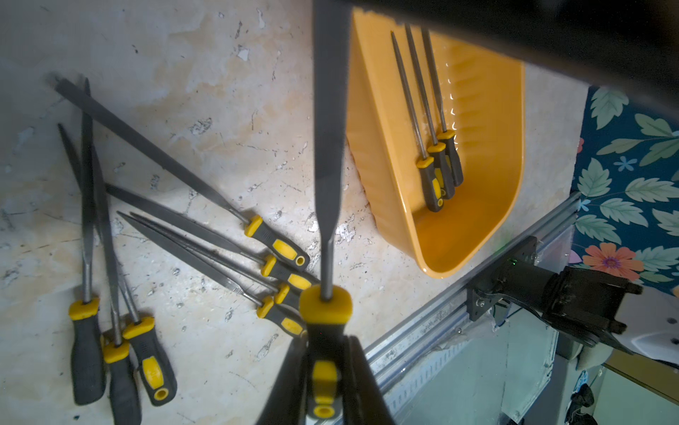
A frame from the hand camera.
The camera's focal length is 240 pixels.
Operator: Can you tell me whether the spot at x=169, y=277 or the spot at x=599, y=122 is closer to the camera?
Robot: The spot at x=169, y=277
Operator: Tell me: the spot at x=517, y=140 or the spot at x=114, y=233, which is nearer the camera?
Robot: The spot at x=114, y=233
Operator: Please estimate how far the spot at x=517, y=140 lies from the spot at x=599, y=122. Give it in cm.
Robot: ~44.7 cm
Operator: Which sits in front relative to the camera, the spot at x=244, y=299 or the spot at x=465, y=190?
Robot: The spot at x=244, y=299
Operator: Quick one: depth of the spot at x=492, y=217 in cm?
Robot: ~25.2 cm
